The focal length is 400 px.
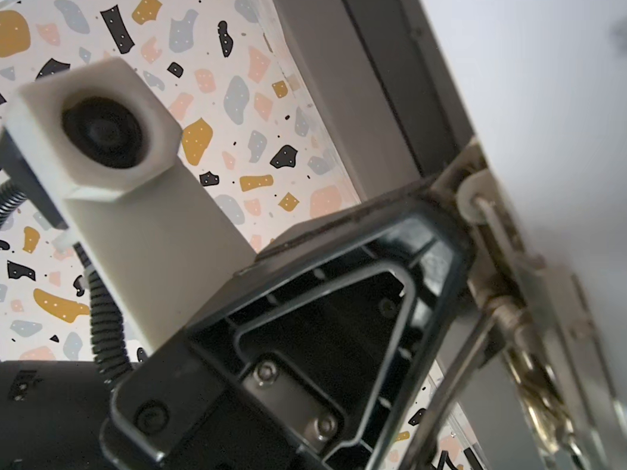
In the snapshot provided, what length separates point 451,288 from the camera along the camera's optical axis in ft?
0.239

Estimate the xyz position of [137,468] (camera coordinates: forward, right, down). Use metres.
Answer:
(0.109, -0.043, 0.056)

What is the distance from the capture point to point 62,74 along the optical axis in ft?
0.417

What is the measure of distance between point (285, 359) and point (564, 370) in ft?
0.237

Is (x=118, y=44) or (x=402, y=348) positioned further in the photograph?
(x=118, y=44)

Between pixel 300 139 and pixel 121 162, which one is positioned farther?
pixel 300 139

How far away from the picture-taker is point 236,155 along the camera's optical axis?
65.3 cm

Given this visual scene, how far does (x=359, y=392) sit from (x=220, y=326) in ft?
0.137

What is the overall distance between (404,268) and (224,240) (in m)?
0.086

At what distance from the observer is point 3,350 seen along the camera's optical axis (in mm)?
704

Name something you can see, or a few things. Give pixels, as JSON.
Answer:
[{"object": "metal spine clip", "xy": [527, 302]}]

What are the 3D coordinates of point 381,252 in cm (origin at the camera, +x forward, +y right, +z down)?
(8.0, 1.4, 0.3)

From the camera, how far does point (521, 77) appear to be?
42 millimetres

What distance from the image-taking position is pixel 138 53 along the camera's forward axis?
631mm

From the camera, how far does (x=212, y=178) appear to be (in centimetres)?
65.9

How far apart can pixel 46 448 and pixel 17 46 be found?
621 millimetres

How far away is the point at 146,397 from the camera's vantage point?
0.108 metres

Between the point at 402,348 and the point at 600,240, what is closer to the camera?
the point at 600,240
